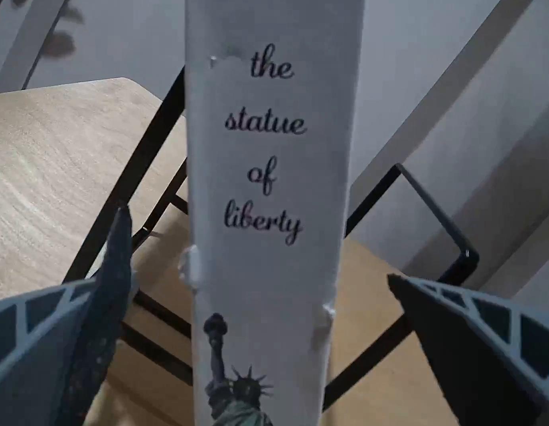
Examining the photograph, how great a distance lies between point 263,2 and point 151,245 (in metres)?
0.21

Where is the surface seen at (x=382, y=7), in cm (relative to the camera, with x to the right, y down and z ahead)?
(34.2, -63.5, 112.9)

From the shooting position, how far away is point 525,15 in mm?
1264

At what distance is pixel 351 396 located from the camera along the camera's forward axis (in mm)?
268

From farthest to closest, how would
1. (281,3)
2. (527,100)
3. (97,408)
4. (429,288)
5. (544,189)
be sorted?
(544,189) > (527,100) > (97,408) > (429,288) > (281,3)

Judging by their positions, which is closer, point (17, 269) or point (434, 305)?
point (434, 305)

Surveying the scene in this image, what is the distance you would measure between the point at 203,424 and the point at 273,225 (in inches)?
2.98

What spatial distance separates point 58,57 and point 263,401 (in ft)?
5.70

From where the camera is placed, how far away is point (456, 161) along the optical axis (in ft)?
4.87

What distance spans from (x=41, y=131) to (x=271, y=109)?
0.26 metres

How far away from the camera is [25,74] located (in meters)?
1.44

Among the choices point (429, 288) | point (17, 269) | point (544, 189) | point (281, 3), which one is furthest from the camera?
point (544, 189)

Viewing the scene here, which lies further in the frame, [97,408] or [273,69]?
[97,408]

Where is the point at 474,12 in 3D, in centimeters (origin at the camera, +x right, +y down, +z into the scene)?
(63.7, -61.9, 111.0)

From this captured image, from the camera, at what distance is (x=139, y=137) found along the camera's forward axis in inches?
14.48

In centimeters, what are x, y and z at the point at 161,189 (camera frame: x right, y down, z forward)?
(-9.4, -1.8, 32.3)

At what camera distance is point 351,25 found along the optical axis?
76mm

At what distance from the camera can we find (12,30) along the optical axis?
1235mm

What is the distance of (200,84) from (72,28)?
1.69m

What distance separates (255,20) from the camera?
0.08 meters

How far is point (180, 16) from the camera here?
1.36 m

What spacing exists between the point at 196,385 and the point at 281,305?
4.1 cm

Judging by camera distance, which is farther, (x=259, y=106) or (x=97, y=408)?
(x=97, y=408)
